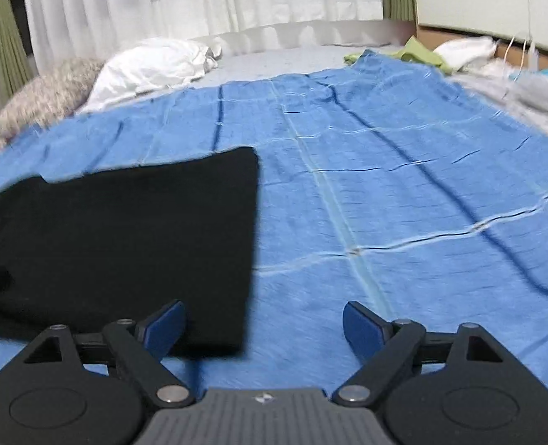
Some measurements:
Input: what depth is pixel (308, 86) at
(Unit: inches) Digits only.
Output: 22.0
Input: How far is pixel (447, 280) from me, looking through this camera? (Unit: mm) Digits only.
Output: 161
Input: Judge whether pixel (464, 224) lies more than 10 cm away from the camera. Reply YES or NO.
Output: YES
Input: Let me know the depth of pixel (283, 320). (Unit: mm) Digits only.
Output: 162
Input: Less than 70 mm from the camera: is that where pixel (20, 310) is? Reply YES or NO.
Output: NO
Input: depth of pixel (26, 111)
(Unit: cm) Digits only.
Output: 82.7
